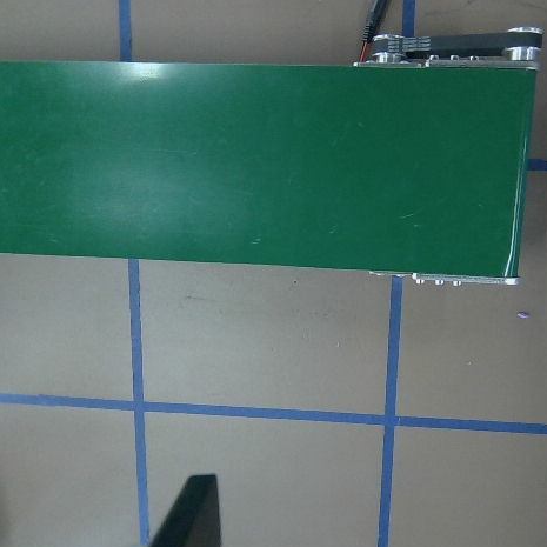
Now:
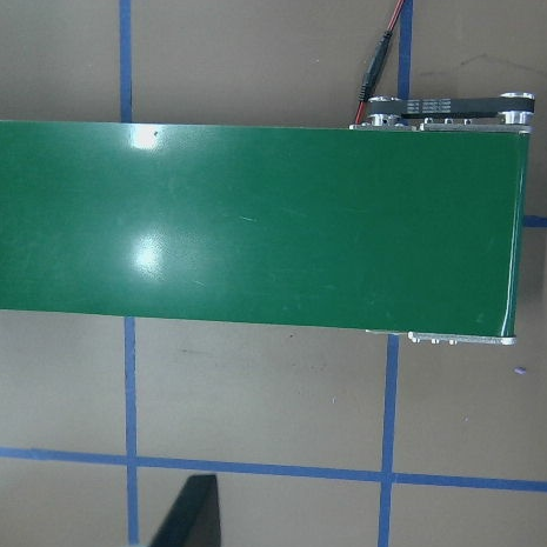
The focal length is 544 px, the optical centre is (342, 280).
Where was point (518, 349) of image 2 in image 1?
[521, 291]
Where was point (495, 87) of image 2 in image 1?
[502, 24]
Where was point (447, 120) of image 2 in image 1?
[453, 57]
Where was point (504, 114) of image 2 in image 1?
[510, 50]
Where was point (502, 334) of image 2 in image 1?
[506, 274]
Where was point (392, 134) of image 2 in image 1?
[396, 71]
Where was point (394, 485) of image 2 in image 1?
[397, 428]
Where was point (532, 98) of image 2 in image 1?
[540, 32]
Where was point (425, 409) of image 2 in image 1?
[428, 354]
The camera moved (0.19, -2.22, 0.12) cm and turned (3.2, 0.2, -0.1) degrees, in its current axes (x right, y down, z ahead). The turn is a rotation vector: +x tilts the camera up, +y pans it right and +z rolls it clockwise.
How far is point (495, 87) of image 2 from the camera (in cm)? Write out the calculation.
In image 1: (502, 24)
Lens distortion: small
Without the rotation = (502, 24) rotated by (-3.2, -0.2, 0.1) degrees = (497, 61)
Shift in y = 61 − 87 = -26 px
Pixels from centre = 61 − 280 = -219 px
Depth = (focal length × move down − pixels from centre × move ahead) / shift = (544 × (-2.22) − (-219) × 0.12) / (-26) = (-1207.68 − (-26.28)) / (-26) = -1181.4 / (-26) = 45.4 cm
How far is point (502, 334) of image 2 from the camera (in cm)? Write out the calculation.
In image 1: (506, 274)
Lens distortion: small
Without the rotation = (506, 274) rotated by (-3.2, -0.2, 0.1) degrees = (504, 305)
Shift in y = 305 − 334 = -29 px
Pixels from centre = 305 − 280 = 25 px
Depth = (focal length × move down − pixels from centre × move ahead) / shift = (544 × (-2.22) − 25 × 0.12) / (-29) = (-1207.68 − 3) / (-29) = -1210.68 / (-29) = 41.7 cm
